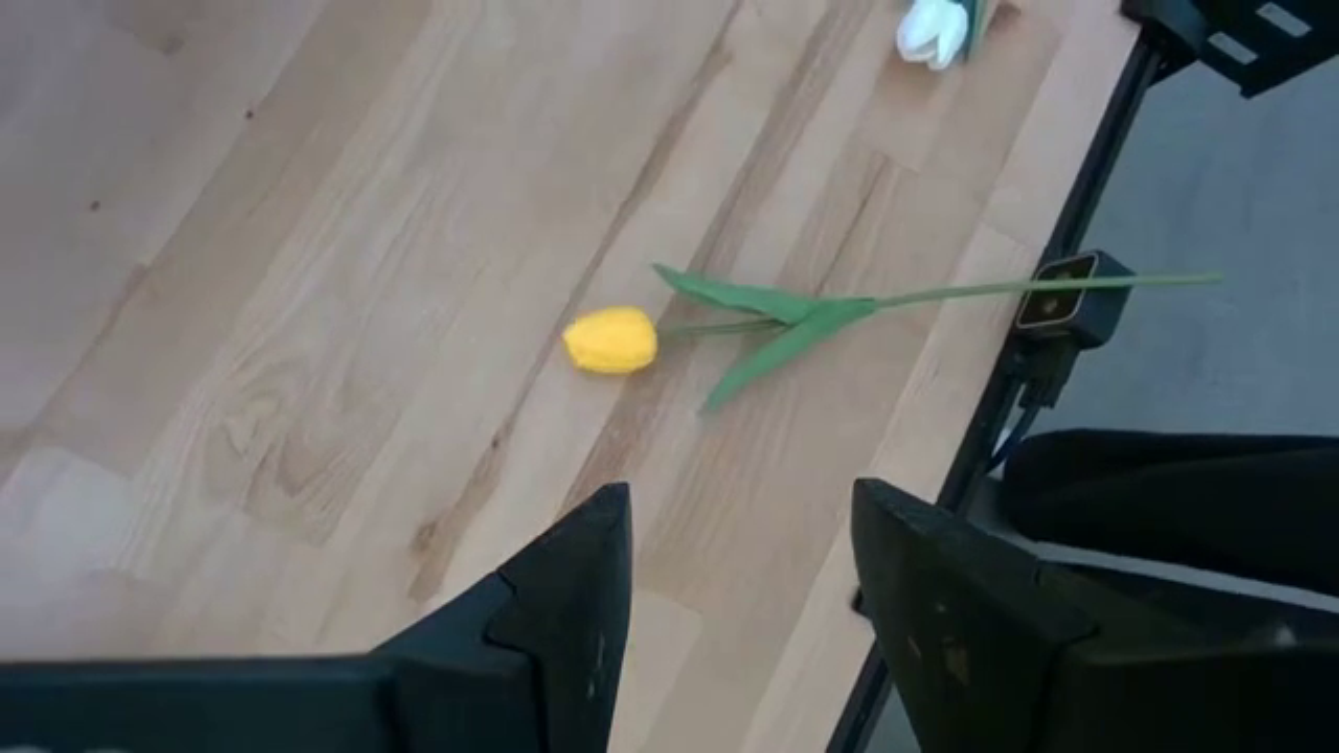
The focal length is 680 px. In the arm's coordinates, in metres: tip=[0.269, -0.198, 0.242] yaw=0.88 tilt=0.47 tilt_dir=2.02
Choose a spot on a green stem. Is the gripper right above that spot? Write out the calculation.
Green stem: pixel (1095, 283)
Spot straight below the gripper: (597, 456)
Gap right in the picture ≈ 0.250 m
Gap up in the picture ≈ 0.089 m
Picture right, in the arm's axes = (cos(yaw), sin(yaw)) = (cos(0.88), sin(0.88)) = (0.637, 0.771)
Picture up, in the arm's axes = (-sin(yaw), cos(yaw)) = (-0.771, 0.637)
Move = gap right × picture right + gap up × picture up = 0.250 × (0.637, 0.771) + 0.089 × (-0.771, 0.637) = (0.091, 0.249) m
Target = tip + move = (0.269, -0.198) + (0.091, 0.249) = (0.360, 0.051) m
Length of the move = √(0.091² + 0.249²) = 0.265 m
Lined up (within 0.02 m)? 0.265 ≥ 0.02, so no
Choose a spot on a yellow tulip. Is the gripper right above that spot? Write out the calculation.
Yellow tulip: pixel (611, 335)
Spot straight below the gripper: (597, 456)
Gap right in the picture ≈ 0.004 m
Gap up in the picture ≈ 0.059 m
Picture right, in the arm's axes = (cos(yaw), sin(yaw)) = (cos(0.88), sin(0.88)) = (0.637, 0.771)
Picture up, in the arm's axes = (-sin(yaw), cos(yaw)) = (-0.771, 0.637)
Move = gap right × picture right + gap up × picture up = 0.004 × (0.637, 0.771) + 0.059 × (-0.771, 0.637) = (-0.043, 0.041) m
Target = tip + move = (0.269, -0.198) + (-0.043, 0.041) = (0.226, -0.157) m
Length of the move = √((-0.043)² + 0.041²) = 0.059 m
Lined up (within 0.02 m)? 0.059 ≥ 0.02, so no
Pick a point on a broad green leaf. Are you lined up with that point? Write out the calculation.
Broad green leaf: pixel (840, 312)
Spot straight below the gripper: (597, 456)
Gap right in the picture ≈ 0.135 m
Gap up in the picture ≈ 0.079 m
Picture right, in the arm's axes = (cos(yaw), sin(yaw)) = (cos(0.88), sin(0.88)) = (0.637, 0.771)
Picture up, in the arm's axes = (-sin(yaw), cos(yaw)) = (-0.771, 0.637)
Move = gap right × picture right + gap up × picture up = 0.135 × (0.637, 0.771) + 0.079 × (-0.771, 0.637) = (0.025, 0.154) m
Target = tip + move = (0.269, -0.198) + (0.025, 0.154) = (0.294, -0.044) m
Length of the move = √(0.025² + 0.154²) = 0.156 m
Lined up (within 0.02 m)? 0.156 ≥ 0.02, so no
